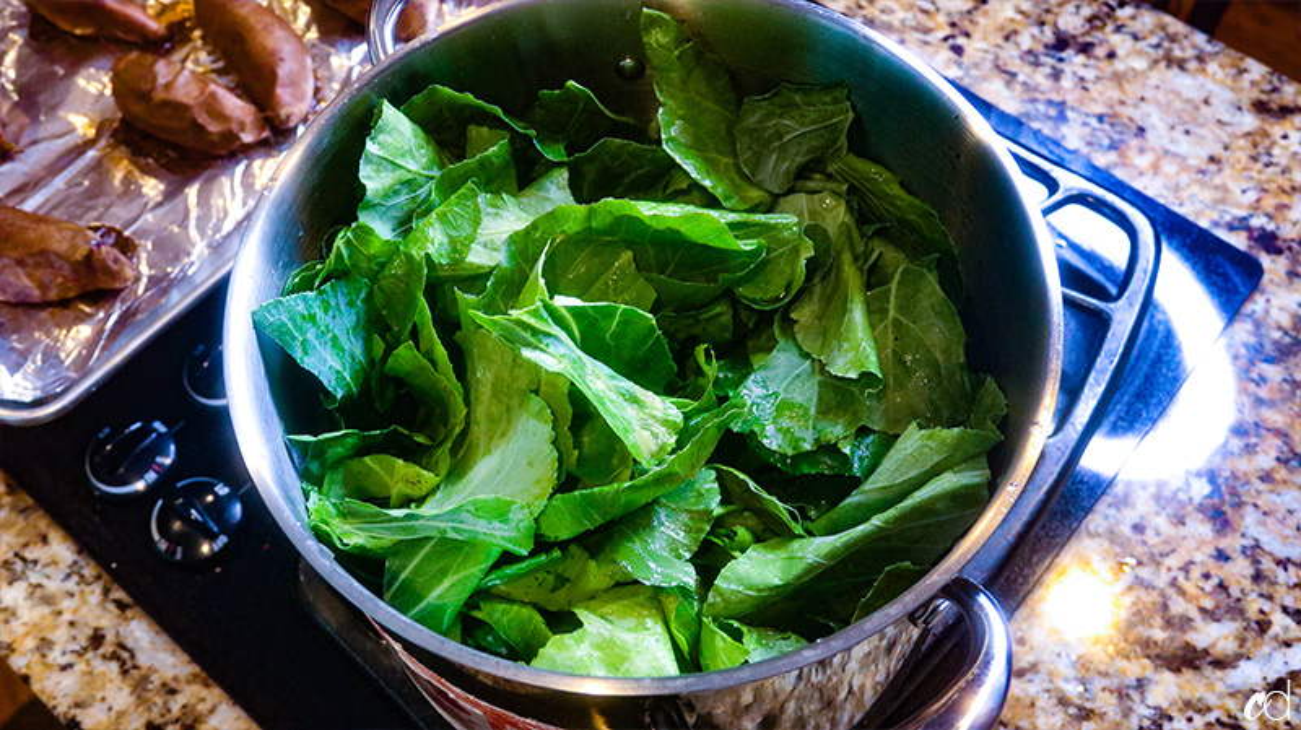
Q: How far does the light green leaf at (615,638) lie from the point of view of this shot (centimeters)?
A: 45.4 cm
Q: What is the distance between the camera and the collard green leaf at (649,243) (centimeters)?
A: 51.6 cm
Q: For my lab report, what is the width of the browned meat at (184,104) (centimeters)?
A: 4.1 cm
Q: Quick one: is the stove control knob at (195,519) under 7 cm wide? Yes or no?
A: Yes
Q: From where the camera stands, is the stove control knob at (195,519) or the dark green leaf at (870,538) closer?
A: The dark green leaf
